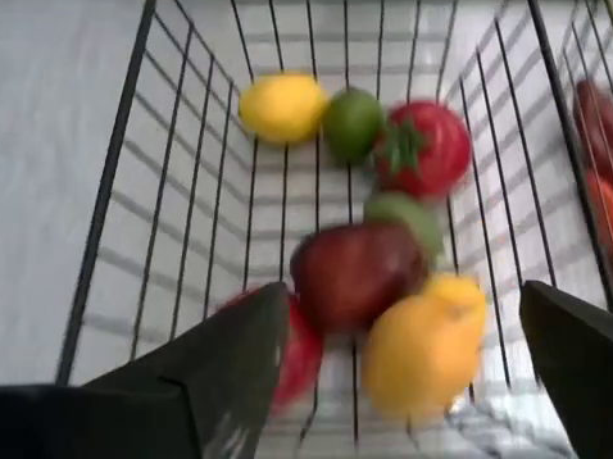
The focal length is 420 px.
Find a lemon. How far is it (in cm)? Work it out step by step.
Pixel: (282, 105)
Edges: (239, 108), (325, 108)
Size in the image = 325 − 239 = 86 px
True size ≈ 6.4 cm
Distance = focal length × true size / size in the image = 420 × 6.4 / 86 = 31.3 cm
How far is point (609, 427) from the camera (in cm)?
7.4
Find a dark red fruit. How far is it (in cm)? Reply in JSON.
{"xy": [355, 272], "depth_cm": 22.2}
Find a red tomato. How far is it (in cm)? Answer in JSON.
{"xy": [422, 146], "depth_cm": 27.1}
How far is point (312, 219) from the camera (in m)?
0.32
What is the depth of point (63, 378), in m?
0.15
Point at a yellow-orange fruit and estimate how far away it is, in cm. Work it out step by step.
Pixel: (422, 344)
Edges: (395, 304), (460, 392)
Size in the image = √((460 − 395)² + (392 − 304)²) = 109 px
True size ≈ 5.3 cm
Distance = focal length × true size / size in the image = 420 × 5.3 / 109 = 20.4 cm
